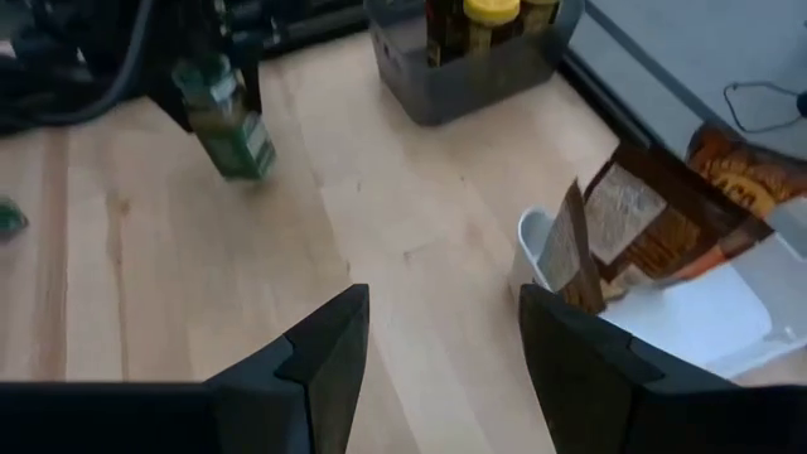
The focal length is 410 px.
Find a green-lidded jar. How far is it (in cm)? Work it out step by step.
Location: (228, 126)
Edges: (197, 134), (245, 107)
Apparent size = √((245 − 197)² + (134 − 107)²) = 55 px
True size ≈ 4.6 cm
Depth = focal length × true size ÷ apparent size = 410 × 4.6 ÷ 55 = 34.3 cm
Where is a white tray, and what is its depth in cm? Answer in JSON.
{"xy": [724, 320], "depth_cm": 31.7}
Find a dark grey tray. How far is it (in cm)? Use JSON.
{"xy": [444, 92], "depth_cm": 39.1}
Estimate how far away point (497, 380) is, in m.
0.305
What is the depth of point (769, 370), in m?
0.300
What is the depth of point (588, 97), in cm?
43.9
